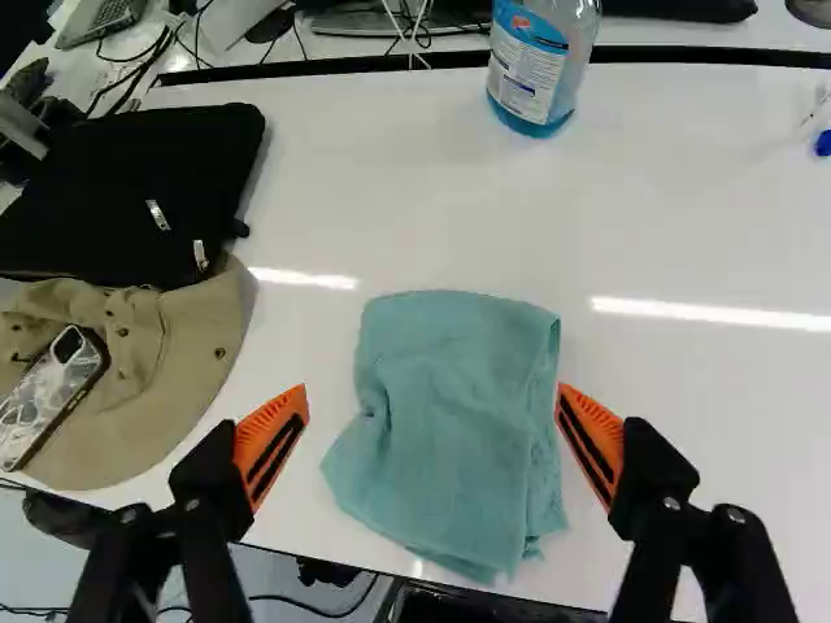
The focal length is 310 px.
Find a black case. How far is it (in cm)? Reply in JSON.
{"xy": [144, 195], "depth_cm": 34.0}
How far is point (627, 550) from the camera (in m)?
0.24
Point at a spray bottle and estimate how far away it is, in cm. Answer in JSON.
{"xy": [539, 66], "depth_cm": 30.7}
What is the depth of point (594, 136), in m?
0.37
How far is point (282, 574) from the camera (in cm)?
87.8
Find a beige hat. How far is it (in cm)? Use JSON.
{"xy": [157, 370], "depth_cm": 32.0}
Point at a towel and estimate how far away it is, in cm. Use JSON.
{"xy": [455, 430], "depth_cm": 23.7}
